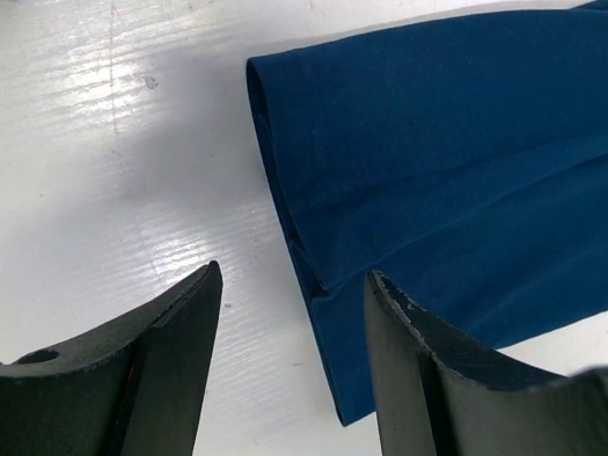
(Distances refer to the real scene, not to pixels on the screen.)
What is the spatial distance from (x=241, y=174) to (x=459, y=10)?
0.137 metres

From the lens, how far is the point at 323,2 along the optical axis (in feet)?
0.680

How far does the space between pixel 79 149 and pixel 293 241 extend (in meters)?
0.108

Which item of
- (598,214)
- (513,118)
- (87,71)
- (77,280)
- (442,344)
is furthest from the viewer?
(598,214)

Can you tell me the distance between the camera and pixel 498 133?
239 millimetres

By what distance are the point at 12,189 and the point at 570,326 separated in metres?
0.346

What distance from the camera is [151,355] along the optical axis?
0.288ft

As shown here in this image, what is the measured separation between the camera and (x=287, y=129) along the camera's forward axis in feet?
0.675

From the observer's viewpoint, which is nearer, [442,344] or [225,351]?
[442,344]

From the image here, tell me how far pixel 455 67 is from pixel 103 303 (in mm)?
210

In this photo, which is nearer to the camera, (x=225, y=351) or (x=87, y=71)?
(x=87, y=71)

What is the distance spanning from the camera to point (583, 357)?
12.83 inches

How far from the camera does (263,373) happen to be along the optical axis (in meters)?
0.259

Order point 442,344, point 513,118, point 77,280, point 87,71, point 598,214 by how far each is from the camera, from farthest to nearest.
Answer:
point 598,214 → point 513,118 → point 77,280 → point 87,71 → point 442,344

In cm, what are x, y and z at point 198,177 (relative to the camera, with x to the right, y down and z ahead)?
(-5.0, -2.4, 21.7)

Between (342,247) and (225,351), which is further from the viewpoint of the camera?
(225,351)

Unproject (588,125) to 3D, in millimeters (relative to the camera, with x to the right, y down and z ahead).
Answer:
(163, -59, 254)

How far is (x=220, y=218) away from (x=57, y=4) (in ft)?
0.369

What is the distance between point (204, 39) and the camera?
19.9 centimetres

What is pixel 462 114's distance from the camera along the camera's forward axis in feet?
0.757

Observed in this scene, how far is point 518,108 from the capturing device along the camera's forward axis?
23.9 cm

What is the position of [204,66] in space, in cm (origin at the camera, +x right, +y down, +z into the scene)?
(-4.5, -7.2, 20.3)
